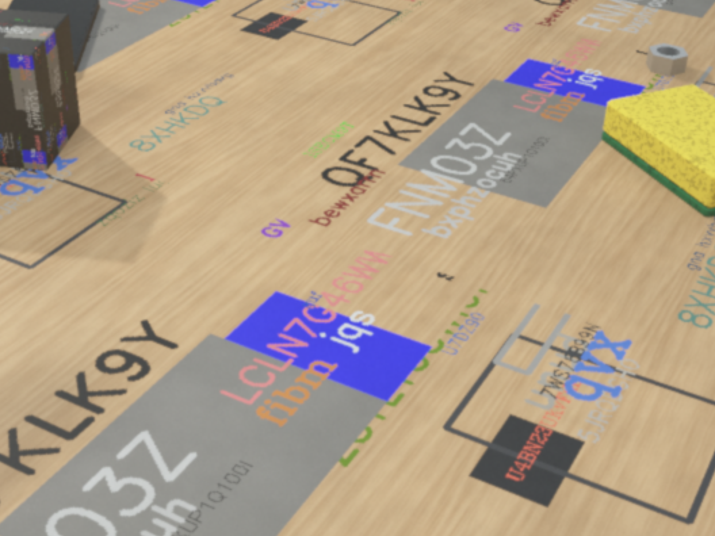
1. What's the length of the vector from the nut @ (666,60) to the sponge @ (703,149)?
17.2 cm
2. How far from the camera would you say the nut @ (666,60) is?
83.1 cm
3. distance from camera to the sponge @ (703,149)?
68.1 cm
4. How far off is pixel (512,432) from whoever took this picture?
51.2 cm
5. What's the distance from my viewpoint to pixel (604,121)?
74.1 cm
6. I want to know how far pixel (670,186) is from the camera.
69.3 cm
